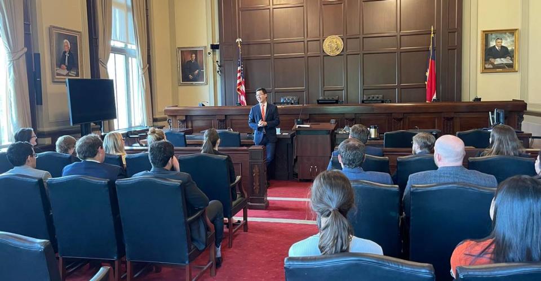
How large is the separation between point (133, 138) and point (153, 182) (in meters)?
6.00

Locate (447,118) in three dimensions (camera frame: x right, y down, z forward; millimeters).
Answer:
(3331, -414, 7949)

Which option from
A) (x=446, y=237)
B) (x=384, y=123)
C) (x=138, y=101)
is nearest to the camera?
(x=446, y=237)

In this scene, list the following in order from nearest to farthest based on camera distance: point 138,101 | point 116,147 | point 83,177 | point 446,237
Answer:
point 446,237
point 83,177
point 116,147
point 138,101

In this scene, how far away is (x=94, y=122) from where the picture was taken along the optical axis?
729 cm

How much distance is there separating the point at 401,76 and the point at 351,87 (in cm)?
125

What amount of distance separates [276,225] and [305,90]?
6906 mm

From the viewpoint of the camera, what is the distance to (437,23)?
1026 centimetres

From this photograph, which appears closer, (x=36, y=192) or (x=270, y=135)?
(x=36, y=192)

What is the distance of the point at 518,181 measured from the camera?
4.86 feet

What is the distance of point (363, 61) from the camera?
10.7 meters

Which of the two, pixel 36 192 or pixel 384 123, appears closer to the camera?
pixel 36 192

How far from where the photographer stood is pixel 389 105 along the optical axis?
26.5ft

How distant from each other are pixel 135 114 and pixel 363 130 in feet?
23.0

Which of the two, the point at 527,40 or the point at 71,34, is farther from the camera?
the point at 527,40

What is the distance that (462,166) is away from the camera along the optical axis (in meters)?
2.78

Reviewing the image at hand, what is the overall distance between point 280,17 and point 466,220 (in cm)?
949

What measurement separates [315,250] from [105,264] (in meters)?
2.60

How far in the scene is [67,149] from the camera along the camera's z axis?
4301 mm

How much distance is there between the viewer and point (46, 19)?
268 inches

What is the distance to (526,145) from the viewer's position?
236 inches

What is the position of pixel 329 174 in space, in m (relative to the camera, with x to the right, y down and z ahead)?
(0.25, 0.14, 1.77)

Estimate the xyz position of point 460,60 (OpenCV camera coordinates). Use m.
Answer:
(4.63, -1.95, 10.26)
